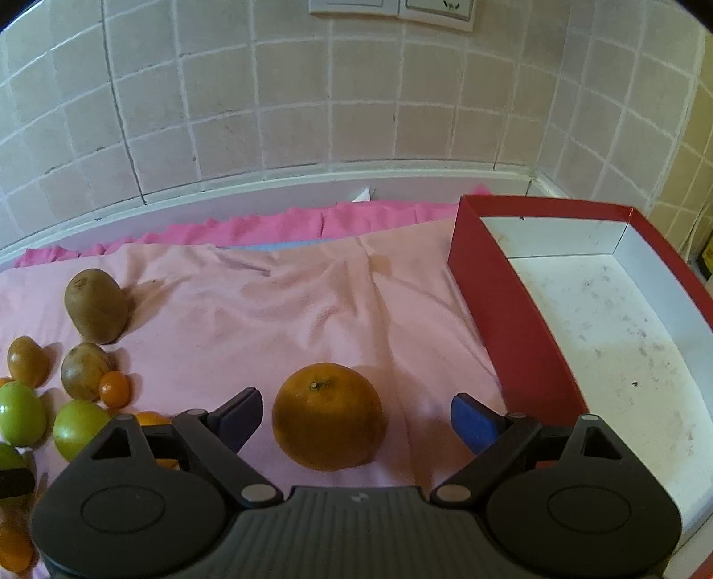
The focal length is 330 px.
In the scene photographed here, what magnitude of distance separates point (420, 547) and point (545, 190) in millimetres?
471

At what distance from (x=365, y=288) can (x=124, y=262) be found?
0.230 metres

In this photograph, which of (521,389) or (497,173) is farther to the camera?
(497,173)

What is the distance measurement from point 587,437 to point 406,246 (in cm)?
23.6

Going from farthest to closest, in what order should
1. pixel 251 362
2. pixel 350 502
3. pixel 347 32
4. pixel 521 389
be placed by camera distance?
1. pixel 347 32
2. pixel 251 362
3. pixel 521 389
4. pixel 350 502

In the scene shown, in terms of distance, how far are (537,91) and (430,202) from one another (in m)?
0.216

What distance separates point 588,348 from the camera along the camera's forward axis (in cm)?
21.7

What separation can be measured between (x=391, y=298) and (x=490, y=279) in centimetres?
7.5

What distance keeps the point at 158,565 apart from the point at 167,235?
1.175ft

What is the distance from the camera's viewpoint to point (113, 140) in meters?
0.252

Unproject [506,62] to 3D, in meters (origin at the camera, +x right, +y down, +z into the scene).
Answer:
(0.174, -0.297, 0.277)

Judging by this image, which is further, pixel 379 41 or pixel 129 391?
pixel 379 41

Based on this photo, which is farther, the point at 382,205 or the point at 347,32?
the point at 382,205

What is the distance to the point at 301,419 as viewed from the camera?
150 millimetres

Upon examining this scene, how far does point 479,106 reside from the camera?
1.053 feet

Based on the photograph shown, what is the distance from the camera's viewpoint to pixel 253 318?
0.233 m

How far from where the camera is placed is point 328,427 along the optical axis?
14.8cm

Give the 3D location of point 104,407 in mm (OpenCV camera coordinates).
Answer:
(-181, 65, 182)

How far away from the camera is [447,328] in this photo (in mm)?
231

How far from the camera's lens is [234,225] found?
1.052 feet

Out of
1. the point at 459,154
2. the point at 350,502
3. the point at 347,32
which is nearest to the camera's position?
the point at 350,502

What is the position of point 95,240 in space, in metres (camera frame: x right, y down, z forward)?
(-0.328, -0.095, 0.314)

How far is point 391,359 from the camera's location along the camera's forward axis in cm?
21.4
